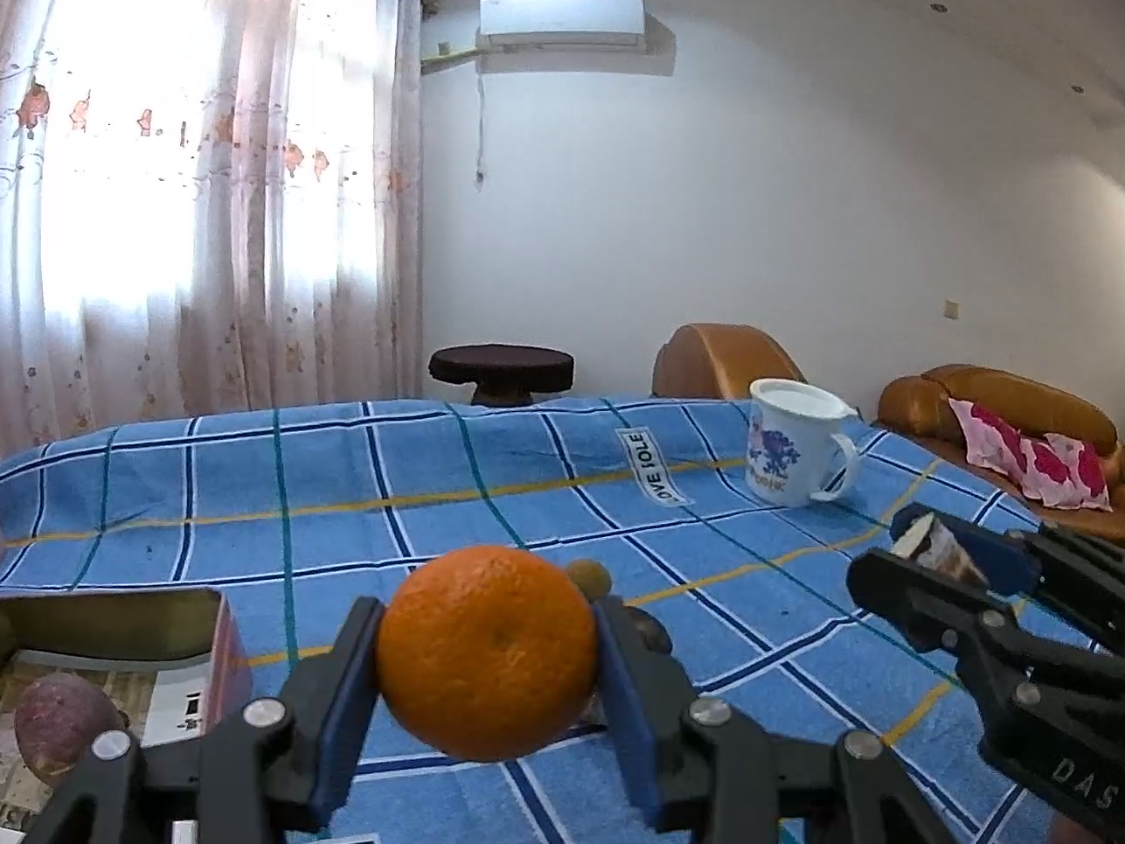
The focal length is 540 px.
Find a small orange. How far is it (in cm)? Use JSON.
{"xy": [485, 640], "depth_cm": 9.4}
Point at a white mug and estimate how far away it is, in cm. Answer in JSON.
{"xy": [796, 442], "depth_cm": 40.1}
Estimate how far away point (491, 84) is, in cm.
212.7
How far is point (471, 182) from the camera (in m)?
2.332
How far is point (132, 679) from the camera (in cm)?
20.7
